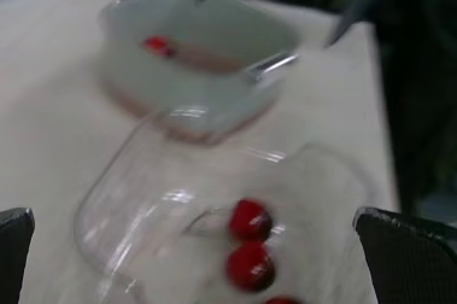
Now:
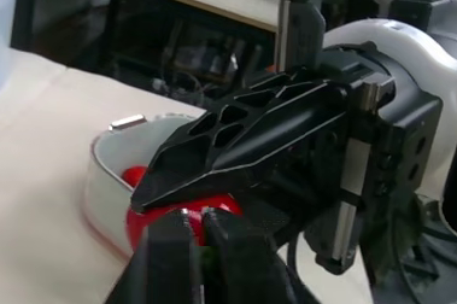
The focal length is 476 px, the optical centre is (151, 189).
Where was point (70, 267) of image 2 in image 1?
[93, 125]
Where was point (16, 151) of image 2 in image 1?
[47, 39]
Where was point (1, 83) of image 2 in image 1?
out of view
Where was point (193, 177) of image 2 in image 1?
moved
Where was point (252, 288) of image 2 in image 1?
on the gripper
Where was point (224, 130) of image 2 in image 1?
moved
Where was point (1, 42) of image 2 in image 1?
out of view
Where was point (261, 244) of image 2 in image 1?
on the gripper
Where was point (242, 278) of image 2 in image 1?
on the gripper
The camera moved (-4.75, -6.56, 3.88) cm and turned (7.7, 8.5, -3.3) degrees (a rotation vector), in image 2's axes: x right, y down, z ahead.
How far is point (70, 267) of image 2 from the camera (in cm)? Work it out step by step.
In image 1: (93, 125)
Lens distortion: small
With the camera's turn undone = (93, 125) rotated by (-7.7, -8.5, 3.3) degrees = (22, 183)
Parallax in y = 183 - 267 = -84 px
Pixels from centre = 183 - 189 = -6 px
Depth = (focal length · move down - pixels from centre · move ahead) / parallax = (476 · (-6.56) - (-6) · 3.88) / (-84) = (-3122.56 - (-23.28)) / (-84) = -3099.28 / (-84) = 36.9 cm
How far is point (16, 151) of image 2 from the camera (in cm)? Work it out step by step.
In image 1: (47, 39)
Lens distortion: small
With the camera's turn undone = (47, 39) rotated by (-7.7, -8.5, 3.3) degrees = (-18, 94)
Parallax in y = 94 - 151 = -57 px
Pixels from centre = 94 - 189 = -95 px
Depth = (focal length · move down - pixels from centre · move ahead) / parallax = (476 · (-6.56) - (-95) · 3.88) / (-57) = (-3122.56 - (-368.6)) / (-57) = -2753.96 / (-57) = 48.3 cm
